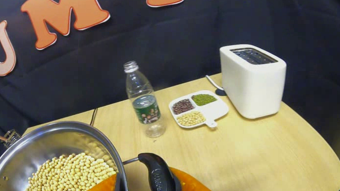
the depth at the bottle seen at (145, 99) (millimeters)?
351 millimeters.
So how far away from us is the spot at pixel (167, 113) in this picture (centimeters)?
49.5 centimeters.
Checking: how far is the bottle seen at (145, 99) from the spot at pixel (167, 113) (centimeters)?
16.2 centimeters.
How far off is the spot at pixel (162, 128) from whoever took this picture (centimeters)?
41.5 centimeters.
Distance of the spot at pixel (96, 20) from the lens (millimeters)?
499 millimeters.
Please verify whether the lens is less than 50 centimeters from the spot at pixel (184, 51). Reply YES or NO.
NO.
